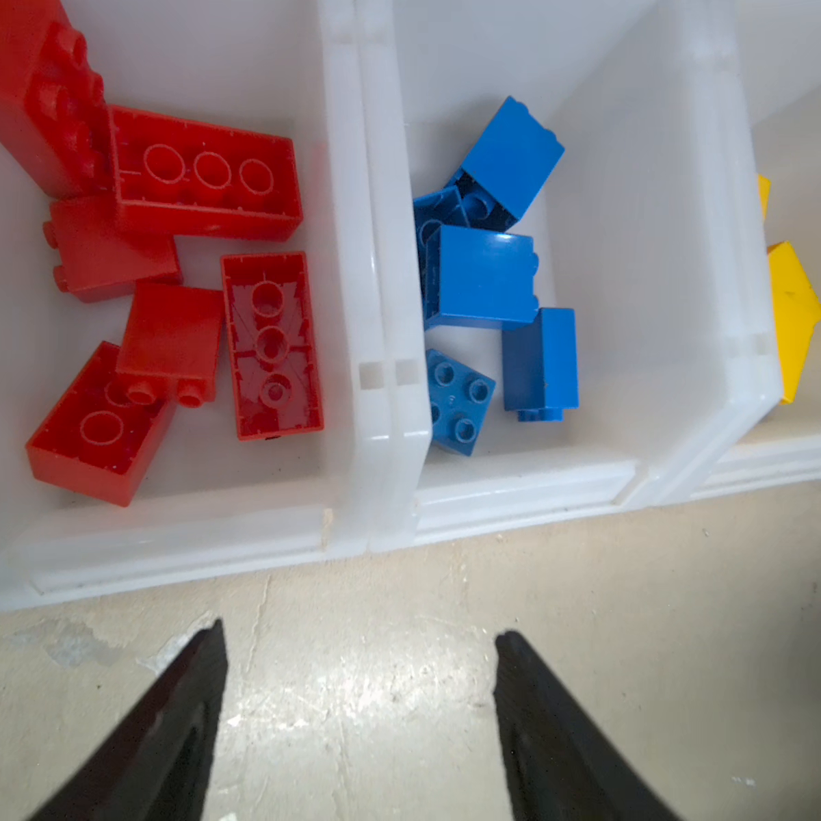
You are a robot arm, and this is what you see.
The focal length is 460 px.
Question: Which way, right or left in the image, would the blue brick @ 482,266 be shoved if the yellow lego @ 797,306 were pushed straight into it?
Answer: Left

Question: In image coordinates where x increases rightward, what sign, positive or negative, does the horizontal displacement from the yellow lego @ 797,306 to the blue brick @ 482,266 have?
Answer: Negative

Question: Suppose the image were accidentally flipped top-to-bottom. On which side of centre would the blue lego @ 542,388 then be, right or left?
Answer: Right

